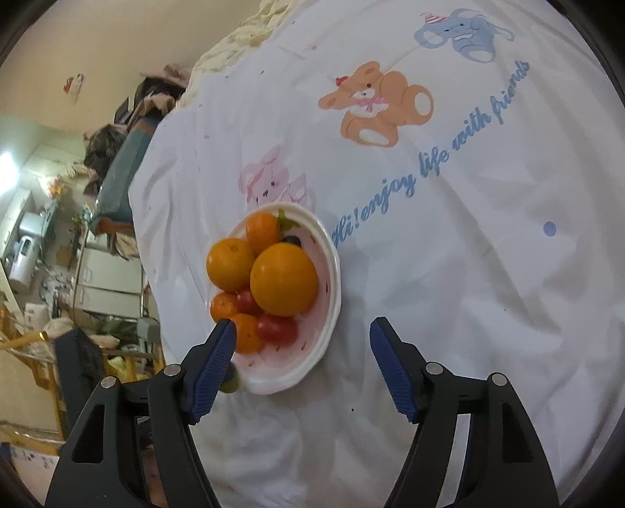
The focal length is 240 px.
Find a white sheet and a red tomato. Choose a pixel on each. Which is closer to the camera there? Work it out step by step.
White sheet: at (493, 263), depth ≈ 11.9 cm
Red tomato: at (276, 330), depth ≈ 20.9 cm
Depths: 11.9 < 20.9
Closer to the camera: white sheet
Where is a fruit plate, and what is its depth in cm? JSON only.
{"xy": [274, 369], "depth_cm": 21.6}
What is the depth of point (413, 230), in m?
0.16
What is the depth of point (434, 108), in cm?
15.7
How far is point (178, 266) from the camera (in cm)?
38.0
